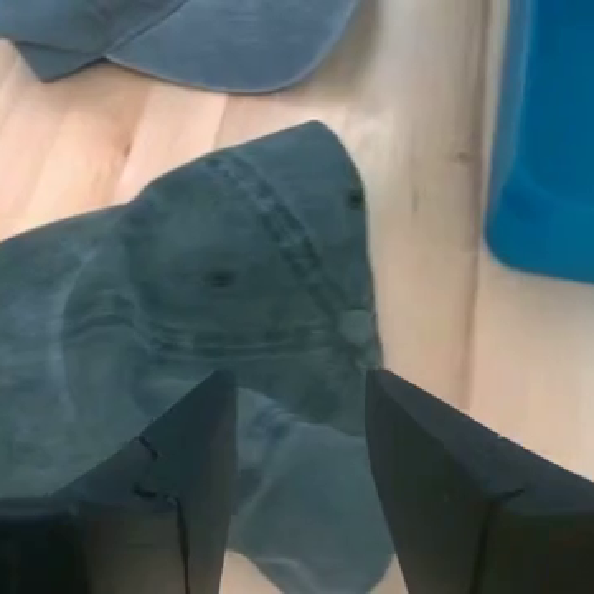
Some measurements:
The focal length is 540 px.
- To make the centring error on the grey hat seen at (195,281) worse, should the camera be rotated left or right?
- Right
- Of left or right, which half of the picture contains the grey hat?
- Left
